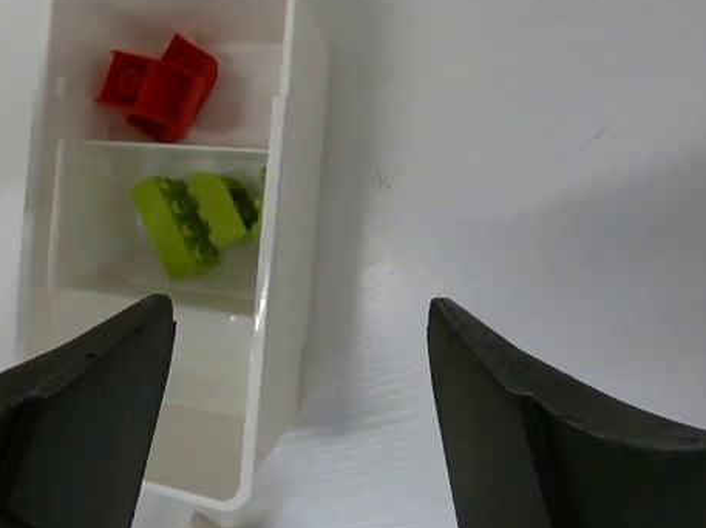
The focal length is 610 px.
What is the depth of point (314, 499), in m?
0.376
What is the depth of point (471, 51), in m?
0.349
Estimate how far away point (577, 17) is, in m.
0.334
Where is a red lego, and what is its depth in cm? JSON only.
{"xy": [161, 91], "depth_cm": 33.6}
